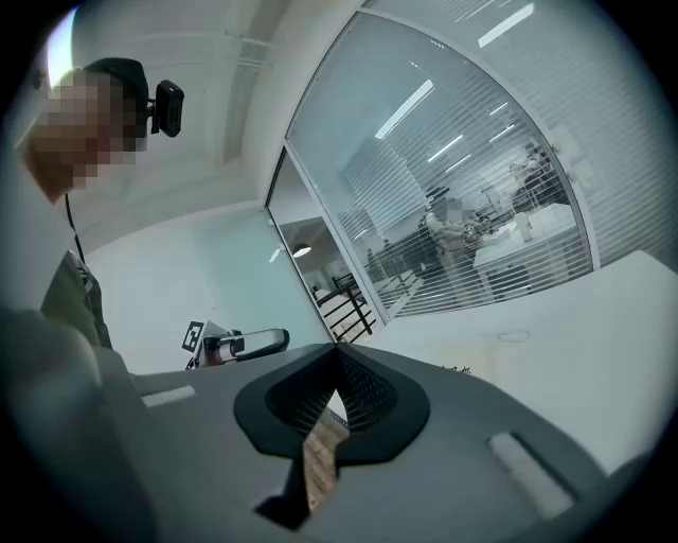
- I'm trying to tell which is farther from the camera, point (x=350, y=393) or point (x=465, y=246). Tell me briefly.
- As for point (x=350, y=393) and point (x=465, y=246), the farther away is point (x=465, y=246).
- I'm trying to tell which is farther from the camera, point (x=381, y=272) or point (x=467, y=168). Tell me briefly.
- As for point (x=381, y=272) and point (x=467, y=168), the farther away is point (x=381, y=272).
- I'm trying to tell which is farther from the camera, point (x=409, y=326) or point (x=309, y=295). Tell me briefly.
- As for point (x=409, y=326) and point (x=309, y=295), the farther away is point (x=309, y=295).
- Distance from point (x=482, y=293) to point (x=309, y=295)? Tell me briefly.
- Measured point to point, point (x=309, y=295) and point (x=482, y=293) are 1.557m apart.
